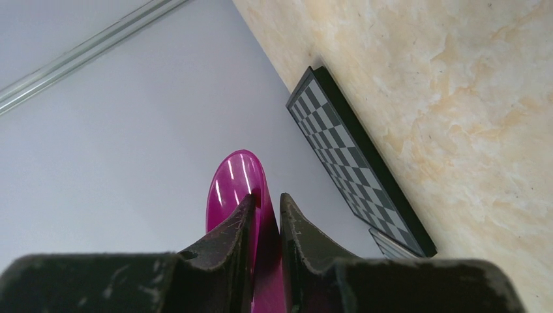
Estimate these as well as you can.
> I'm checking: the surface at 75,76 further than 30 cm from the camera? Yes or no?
yes
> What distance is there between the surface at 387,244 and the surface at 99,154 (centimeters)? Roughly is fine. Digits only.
70
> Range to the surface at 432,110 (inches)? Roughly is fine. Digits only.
9
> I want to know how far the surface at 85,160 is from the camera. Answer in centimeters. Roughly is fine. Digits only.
66
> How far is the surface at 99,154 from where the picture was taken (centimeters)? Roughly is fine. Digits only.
66
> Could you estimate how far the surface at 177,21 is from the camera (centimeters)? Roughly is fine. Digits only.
67
